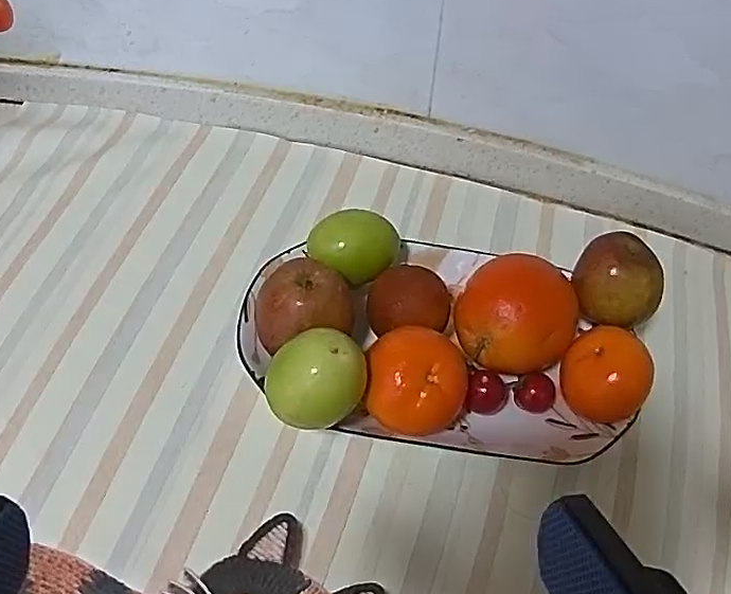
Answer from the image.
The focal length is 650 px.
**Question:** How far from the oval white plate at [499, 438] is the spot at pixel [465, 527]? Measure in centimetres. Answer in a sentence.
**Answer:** That's roughly 6.0 cm.

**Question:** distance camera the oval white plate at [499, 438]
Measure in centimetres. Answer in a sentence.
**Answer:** That's 39.9 cm.

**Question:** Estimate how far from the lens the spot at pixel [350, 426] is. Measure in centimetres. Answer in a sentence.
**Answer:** The camera is 39.9 cm from the spot at pixel [350, 426].

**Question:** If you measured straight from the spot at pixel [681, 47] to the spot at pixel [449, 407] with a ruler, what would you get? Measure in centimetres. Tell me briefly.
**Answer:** About 31.7 cm apart.

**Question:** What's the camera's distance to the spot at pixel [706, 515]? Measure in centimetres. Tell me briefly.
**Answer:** 38.8 cm.

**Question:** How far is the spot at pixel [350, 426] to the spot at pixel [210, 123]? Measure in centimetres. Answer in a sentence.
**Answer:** I get 33.6 cm.

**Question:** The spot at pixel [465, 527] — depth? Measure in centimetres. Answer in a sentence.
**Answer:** The spot at pixel [465, 527] sits about 37.8 cm away.

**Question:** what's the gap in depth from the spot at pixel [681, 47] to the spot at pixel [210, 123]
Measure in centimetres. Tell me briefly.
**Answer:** Something like 16.5 cm.

